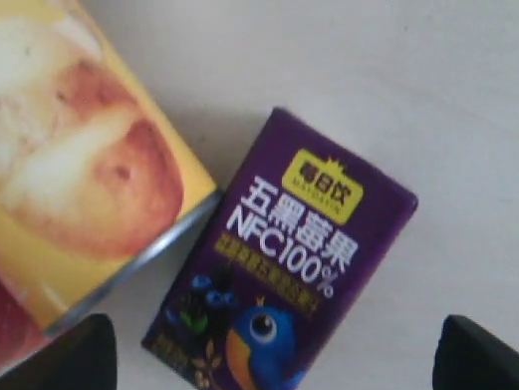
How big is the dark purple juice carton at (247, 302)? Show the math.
Actual size ≈ 8.8 cm
Endpoints: (193, 384), (349, 152)
Size in pixels = √((349 - 193)² + (384 - 152)²) = 280 px
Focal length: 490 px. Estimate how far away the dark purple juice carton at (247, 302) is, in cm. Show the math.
Depth = focal length · actual size / size in pixels = 490 · 8.8 / 280 = 15.4 cm
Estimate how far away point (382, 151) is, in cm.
17.0
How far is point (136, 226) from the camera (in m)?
0.136
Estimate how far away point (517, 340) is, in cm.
16.4
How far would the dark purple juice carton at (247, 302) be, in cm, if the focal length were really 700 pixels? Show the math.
Depth = focal length · actual size / size in pixels = 700 · 8.8 / 280 = 22.0 cm
